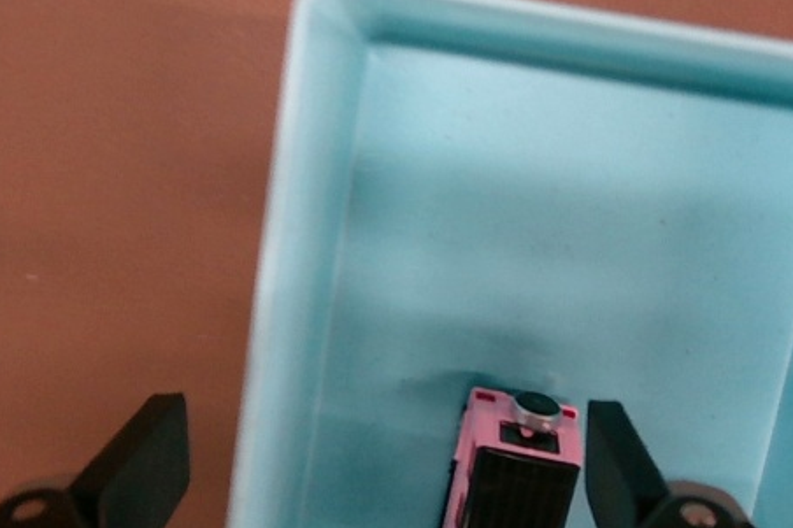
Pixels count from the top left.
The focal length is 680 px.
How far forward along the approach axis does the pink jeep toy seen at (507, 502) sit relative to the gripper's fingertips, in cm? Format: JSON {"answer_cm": 9.7}
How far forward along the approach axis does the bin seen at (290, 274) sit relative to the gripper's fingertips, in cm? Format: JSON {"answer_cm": 7.5}
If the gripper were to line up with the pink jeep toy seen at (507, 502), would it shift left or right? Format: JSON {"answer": "right"}
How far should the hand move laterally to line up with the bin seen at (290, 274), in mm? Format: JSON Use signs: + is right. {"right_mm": -40}
